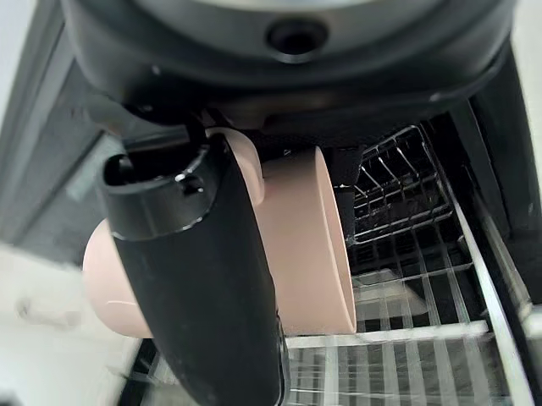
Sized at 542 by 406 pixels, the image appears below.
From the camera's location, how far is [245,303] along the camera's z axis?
0.245 ft

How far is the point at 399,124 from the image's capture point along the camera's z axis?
0.067 m

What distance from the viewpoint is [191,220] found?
6.1 cm

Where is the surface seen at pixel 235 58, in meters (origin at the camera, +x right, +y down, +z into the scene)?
(-0.006, -0.028, 0.047)

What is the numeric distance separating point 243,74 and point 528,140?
0.604 ft

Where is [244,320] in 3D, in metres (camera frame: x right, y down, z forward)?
(-0.008, 0.032, 0.076)

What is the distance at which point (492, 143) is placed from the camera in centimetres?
15.3

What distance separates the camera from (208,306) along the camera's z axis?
70 millimetres

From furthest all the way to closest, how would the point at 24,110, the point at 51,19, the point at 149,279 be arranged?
the point at 24,110, the point at 51,19, the point at 149,279

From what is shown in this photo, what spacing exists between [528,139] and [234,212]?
0.182m

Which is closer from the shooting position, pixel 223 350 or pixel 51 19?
pixel 223 350

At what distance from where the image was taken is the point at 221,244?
0.217 ft

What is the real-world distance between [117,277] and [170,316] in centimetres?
5.6

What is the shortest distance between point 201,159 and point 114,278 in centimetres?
8.5

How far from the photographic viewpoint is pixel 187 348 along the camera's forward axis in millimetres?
76

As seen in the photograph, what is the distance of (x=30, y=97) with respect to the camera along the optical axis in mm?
147

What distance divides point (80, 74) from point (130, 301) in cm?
12.2

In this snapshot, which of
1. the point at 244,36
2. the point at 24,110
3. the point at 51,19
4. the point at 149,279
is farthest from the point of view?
the point at 24,110

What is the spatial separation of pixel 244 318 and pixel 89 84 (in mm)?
153

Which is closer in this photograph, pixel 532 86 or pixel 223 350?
pixel 223 350

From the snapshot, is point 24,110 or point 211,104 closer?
point 211,104

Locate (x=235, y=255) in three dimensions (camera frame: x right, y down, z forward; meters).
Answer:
(-0.009, 0.012, 0.070)

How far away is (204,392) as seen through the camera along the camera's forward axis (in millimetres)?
83
